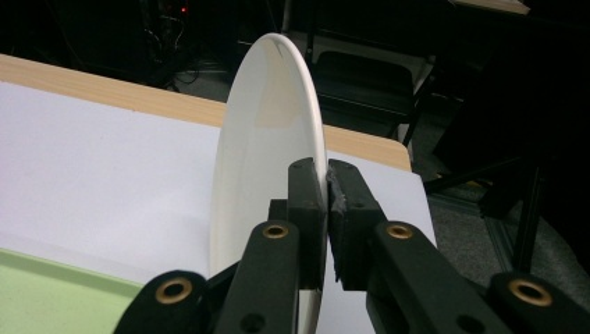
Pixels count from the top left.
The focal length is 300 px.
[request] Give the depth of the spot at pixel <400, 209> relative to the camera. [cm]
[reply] 34.6
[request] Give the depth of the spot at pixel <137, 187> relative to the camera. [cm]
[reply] 31.6
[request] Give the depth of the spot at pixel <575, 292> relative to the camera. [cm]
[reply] 110.5
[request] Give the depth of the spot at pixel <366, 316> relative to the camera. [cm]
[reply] 24.5
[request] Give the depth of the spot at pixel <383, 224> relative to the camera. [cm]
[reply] 7.4
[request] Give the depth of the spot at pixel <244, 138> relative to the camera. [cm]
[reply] 24.2
